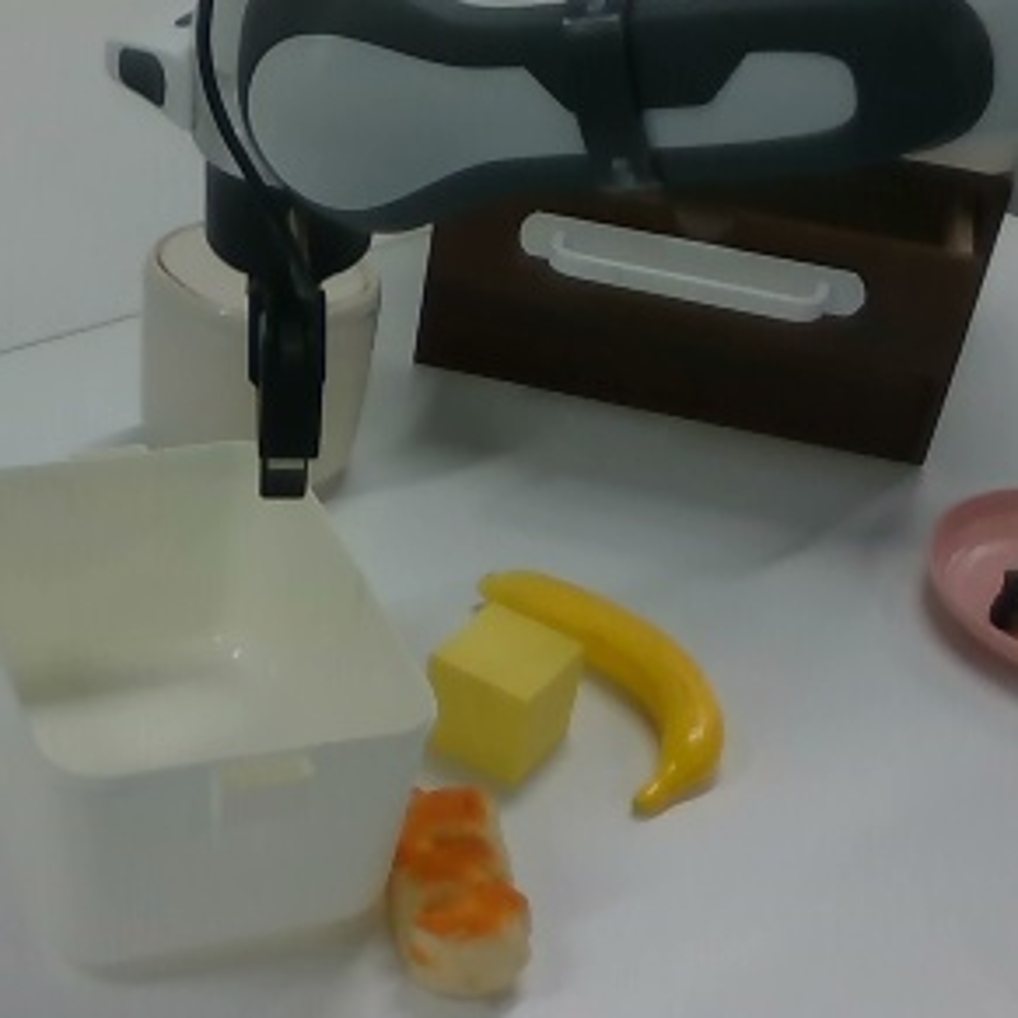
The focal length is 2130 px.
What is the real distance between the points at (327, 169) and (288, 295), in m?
0.19
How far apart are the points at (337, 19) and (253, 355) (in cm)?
26.2
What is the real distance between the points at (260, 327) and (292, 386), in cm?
4.5
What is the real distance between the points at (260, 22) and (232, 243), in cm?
19.1
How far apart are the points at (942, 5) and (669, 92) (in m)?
0.09
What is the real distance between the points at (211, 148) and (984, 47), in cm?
34.5
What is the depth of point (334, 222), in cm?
90.0
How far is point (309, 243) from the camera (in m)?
0.90
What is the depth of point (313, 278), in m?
0.92
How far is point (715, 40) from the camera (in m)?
0.65
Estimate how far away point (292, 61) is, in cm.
71.5
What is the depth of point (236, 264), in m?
0.92
